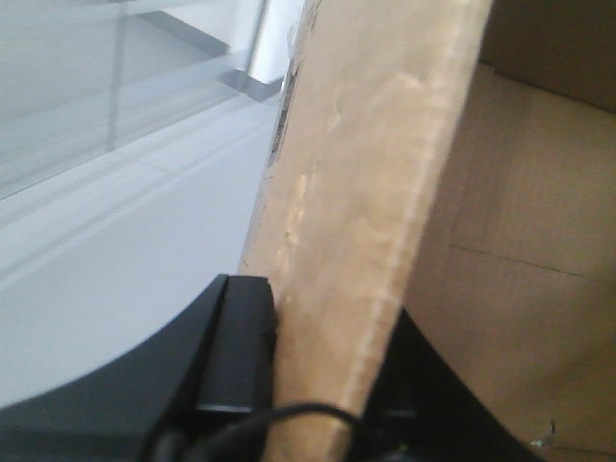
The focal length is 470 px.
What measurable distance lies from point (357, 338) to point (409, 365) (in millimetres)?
15

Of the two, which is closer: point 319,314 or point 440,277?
point 319,314

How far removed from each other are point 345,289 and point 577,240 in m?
0.340

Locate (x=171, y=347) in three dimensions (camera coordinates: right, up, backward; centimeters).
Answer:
(-2.1, -2.3, -7.9)

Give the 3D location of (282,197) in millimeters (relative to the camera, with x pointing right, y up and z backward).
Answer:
(-5, 3, -151)

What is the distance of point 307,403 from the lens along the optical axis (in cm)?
7.3

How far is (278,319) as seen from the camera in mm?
102

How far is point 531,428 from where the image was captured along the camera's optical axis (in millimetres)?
346

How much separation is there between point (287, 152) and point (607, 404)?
0.335 metres

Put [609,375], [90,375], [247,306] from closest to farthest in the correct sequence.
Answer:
[90,375], [247,306], [609,375]

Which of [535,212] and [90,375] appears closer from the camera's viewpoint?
[90,375]

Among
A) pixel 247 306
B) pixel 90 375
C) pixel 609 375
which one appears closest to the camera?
pixel 90 375

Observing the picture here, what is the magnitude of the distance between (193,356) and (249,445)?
0.052ft

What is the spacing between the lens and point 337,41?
0.134m

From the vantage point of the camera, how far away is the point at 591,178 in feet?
1.171

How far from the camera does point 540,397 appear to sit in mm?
348

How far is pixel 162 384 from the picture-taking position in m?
0.067

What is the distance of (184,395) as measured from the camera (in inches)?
2.66

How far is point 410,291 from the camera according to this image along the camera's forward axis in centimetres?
34.9

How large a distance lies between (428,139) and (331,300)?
0.031 m

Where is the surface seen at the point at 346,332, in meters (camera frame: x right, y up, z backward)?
(0.008, -0.019, -0.073)

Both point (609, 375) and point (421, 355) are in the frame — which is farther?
point (609, 375)
